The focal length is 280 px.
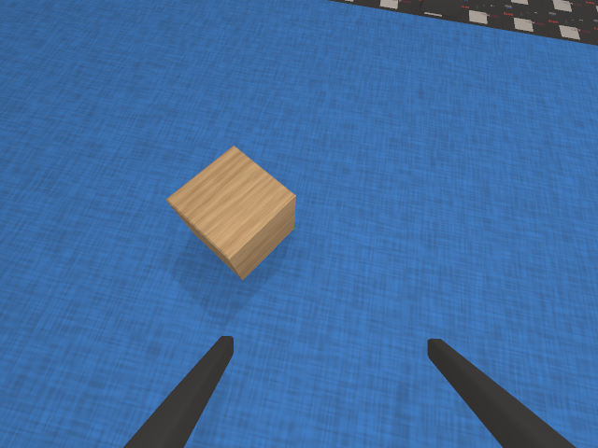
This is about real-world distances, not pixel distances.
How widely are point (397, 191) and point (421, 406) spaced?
13.4 centimetres

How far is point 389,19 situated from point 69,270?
0.35m

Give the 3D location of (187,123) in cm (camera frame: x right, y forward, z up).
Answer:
(-8.8, 22.5, 7.9)

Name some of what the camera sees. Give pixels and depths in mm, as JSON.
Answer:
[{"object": "block", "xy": [236, 210], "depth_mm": 144}]

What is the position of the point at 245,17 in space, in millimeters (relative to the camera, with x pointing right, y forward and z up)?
(-53, 279, 203)

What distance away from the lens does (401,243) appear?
0.19 m

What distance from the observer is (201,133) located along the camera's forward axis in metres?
0.22

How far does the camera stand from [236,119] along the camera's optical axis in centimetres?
22.9

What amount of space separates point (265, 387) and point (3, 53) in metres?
0.35

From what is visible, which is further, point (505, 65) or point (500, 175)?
point (505, 65)

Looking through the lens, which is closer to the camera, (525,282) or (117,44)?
(525,282)

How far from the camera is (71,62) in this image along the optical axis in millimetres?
247

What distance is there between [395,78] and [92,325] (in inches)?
11.49

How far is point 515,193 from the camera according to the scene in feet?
0.69

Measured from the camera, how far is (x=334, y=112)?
0.23m

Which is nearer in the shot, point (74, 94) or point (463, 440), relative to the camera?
point (463, 440)

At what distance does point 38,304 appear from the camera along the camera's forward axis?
6.60 inches

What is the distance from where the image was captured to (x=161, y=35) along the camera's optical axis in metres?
0.26
